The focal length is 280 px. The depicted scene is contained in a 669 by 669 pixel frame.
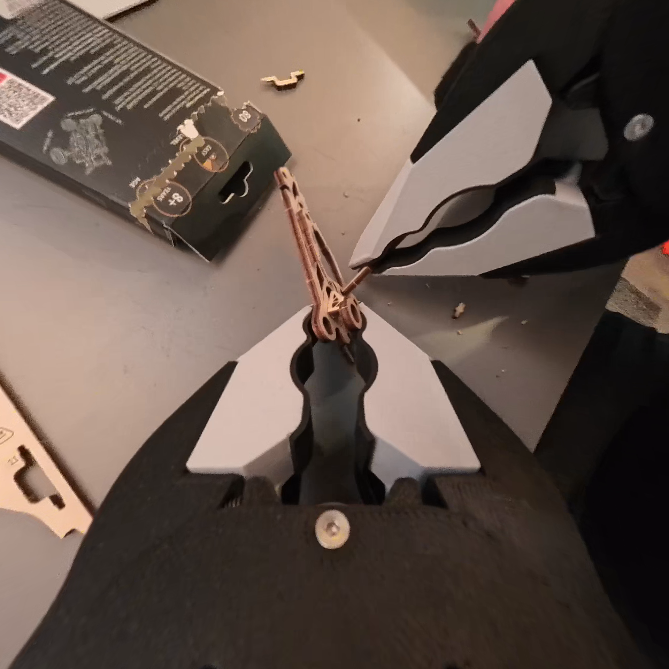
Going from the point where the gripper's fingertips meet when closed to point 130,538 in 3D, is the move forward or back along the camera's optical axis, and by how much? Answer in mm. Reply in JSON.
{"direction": "back", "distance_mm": 100}

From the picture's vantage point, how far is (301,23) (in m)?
0.223

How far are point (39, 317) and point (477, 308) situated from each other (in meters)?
0.246

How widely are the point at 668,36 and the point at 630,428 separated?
207 mm

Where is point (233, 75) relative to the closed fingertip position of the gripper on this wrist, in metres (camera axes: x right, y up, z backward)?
(-0.071, 0.167, -0.047)

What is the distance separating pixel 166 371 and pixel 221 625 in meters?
0.128

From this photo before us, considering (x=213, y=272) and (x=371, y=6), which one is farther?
(x=371, y=6)

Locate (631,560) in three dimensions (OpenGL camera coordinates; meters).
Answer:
(0.153, -0.116, -0.144)

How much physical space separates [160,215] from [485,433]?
16.1 centimetres

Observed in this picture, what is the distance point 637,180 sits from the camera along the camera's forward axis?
0.085 metres

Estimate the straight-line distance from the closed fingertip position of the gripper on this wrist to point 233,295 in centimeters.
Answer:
5.9

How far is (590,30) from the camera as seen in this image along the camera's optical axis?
72mm

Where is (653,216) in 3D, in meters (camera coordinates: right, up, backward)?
(0.106, 0.039, -0.093)

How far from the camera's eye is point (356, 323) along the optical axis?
4.58 inches

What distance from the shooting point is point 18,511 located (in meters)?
0.119

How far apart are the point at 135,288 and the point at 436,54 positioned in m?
0.304

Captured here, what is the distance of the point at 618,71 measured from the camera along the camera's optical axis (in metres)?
0.073

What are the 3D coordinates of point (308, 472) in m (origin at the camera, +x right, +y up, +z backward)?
(-0.013, -0.071, -0.143)

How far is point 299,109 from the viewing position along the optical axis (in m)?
0.201

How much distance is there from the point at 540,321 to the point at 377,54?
24.6 cm

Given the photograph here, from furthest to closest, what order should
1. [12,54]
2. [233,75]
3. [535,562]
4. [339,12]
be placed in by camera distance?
[339,12] > [233,75] > [12,54] > [535,562]

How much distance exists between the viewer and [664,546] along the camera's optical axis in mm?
141

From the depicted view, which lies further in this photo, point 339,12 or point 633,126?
point 339,12

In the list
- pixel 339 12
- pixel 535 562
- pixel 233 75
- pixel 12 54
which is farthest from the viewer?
pixel 339 12

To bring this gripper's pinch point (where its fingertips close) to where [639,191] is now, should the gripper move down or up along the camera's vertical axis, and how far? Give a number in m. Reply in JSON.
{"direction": "up", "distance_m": 0.029}

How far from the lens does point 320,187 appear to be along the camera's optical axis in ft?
0.615
